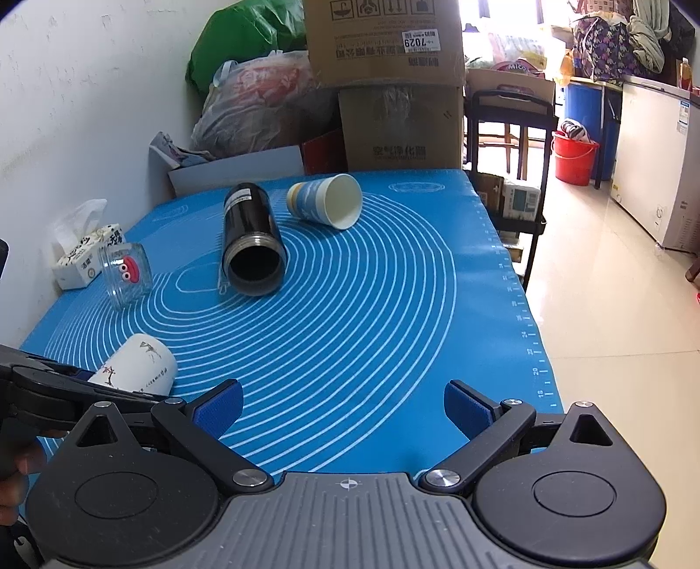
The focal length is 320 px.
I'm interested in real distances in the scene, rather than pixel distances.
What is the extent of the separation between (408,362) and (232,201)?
290 millimetres

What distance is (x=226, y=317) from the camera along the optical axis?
303mm

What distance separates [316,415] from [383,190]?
402 mm

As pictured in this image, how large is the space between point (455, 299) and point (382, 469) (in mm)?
165

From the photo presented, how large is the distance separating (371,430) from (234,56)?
0.85 meters

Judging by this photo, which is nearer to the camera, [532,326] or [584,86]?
[532,326]

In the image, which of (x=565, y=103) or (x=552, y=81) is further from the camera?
(x=565, y=103)

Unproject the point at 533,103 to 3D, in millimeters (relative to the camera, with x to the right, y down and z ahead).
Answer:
(379, -417, 491)

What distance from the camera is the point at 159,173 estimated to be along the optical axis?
669mm

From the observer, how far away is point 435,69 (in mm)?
415

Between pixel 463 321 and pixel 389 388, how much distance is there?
8.9 cm

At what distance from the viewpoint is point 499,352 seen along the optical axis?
22.8 cm

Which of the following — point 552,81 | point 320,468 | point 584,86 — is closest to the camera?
point 320,468

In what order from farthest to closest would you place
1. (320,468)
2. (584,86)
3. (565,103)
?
(565,103), (584,86), (320,468)

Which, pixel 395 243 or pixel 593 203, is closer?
pixel 395 243

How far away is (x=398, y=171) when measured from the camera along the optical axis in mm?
576

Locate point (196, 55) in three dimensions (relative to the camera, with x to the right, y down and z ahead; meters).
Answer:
(-0.415, -0.693, 0.627)

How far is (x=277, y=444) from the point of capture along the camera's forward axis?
19.5 centimetres

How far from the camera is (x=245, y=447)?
0.639ft

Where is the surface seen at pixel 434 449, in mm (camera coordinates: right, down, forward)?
(52, 85, 179)

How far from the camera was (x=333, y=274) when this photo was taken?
0.33 metres

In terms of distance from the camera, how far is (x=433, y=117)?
0.54m

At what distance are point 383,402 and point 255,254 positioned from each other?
0.627 ft
